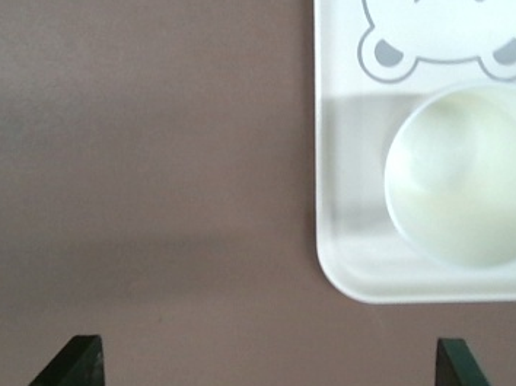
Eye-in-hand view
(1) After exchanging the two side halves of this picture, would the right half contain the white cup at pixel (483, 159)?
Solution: no
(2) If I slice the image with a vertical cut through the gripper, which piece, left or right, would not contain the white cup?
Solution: left
